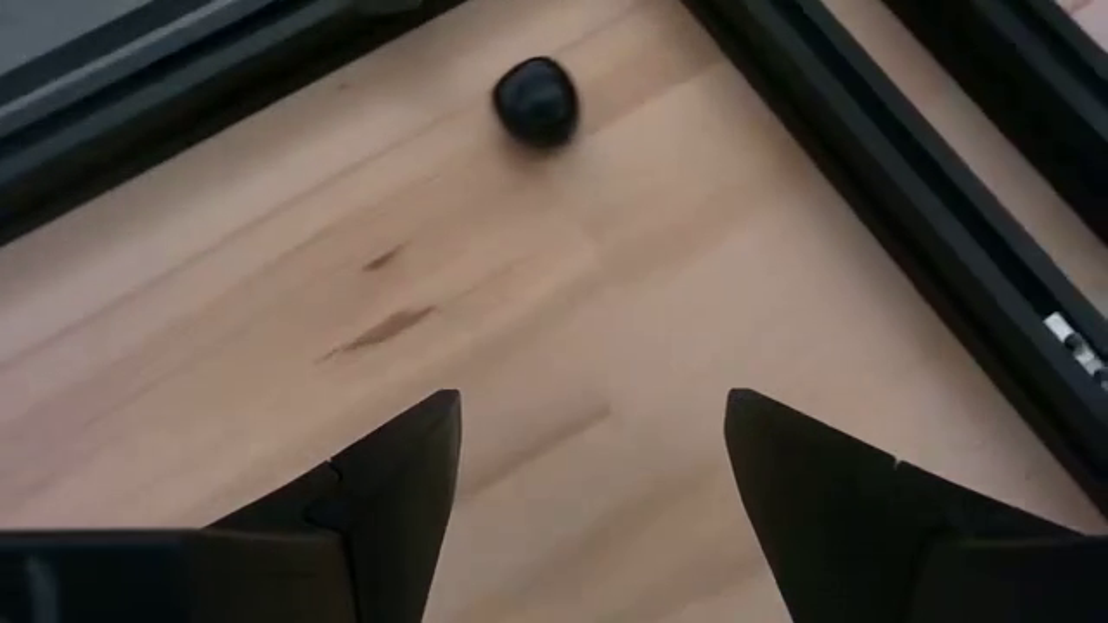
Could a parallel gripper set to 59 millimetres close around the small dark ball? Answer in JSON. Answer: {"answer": true}
